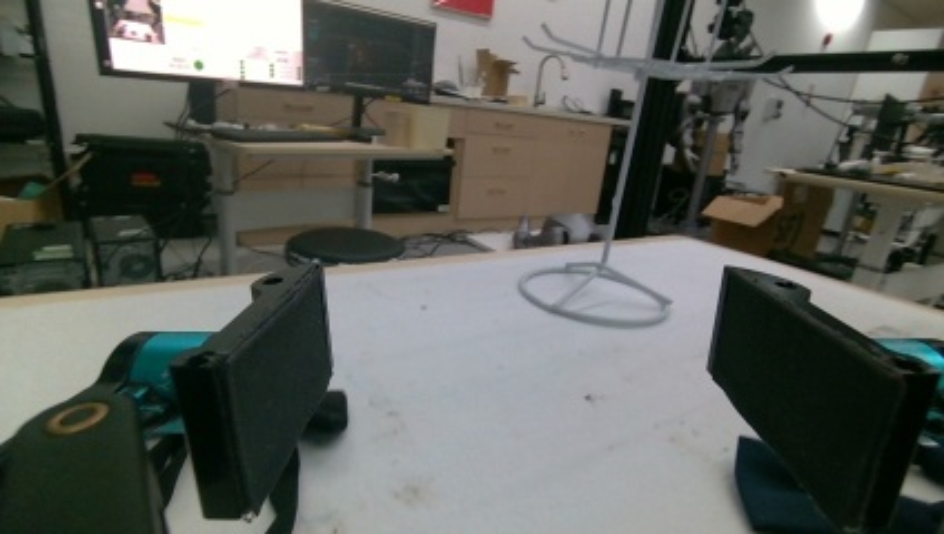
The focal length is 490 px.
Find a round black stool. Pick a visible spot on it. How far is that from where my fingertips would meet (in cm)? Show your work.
Where the fingertips would meet: at (513, 298), depth ≈ 11.4 cm
Round black stool: at (332, 245), depth ≈ 124.1 cm
Ahead = object depth − fingertip depth = 124.1 − 11.4 = 112.7 cm
Right of the fingertips ≈ -36.7 cm
Down from the fingertips ≈ -6.1 cm
Distance = √(ahead² + right² + down²) = √(112.7² + (-36.7)² + (-6.1)²) = 118.7 cm
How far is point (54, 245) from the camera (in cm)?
120.2
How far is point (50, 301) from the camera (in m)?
0.34
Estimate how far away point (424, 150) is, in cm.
169.6
